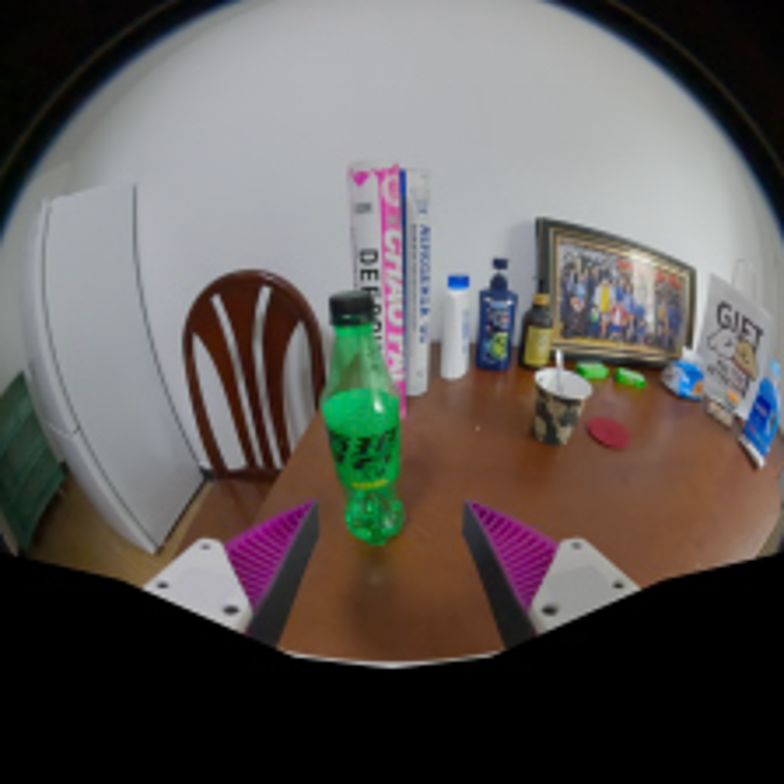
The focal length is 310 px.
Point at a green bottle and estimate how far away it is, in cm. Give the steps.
Location: (362, 404)
Edges: (327, 420), (397, 416)
Apparent size = sqrt((397 - 327)**2 + (420 - 416)**2) = 70 px
True size ~ 5.1 cm
Distance from the camera = focal length * true size / apparent size = 310 * 5.1 / 70 = 22.6 cm
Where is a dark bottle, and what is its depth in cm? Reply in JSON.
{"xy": [537, 323], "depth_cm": 59.2}
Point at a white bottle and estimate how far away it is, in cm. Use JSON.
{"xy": [456, 334], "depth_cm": 57.4}
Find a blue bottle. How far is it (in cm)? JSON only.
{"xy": [495, 302], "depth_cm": 57.0}
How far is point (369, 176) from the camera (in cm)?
30.8
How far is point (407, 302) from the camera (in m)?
0.479
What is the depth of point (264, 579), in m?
0.083
